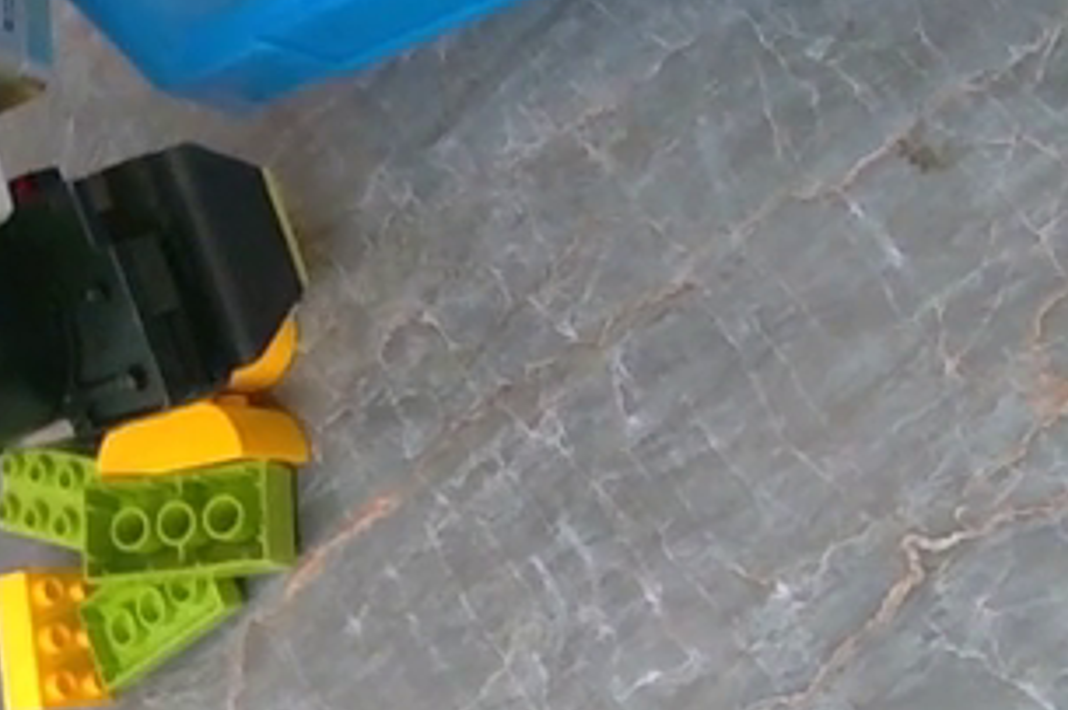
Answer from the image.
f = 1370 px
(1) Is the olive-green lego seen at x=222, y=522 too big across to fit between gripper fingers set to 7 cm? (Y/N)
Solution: N.
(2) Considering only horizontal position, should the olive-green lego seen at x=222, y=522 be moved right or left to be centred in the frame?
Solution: right
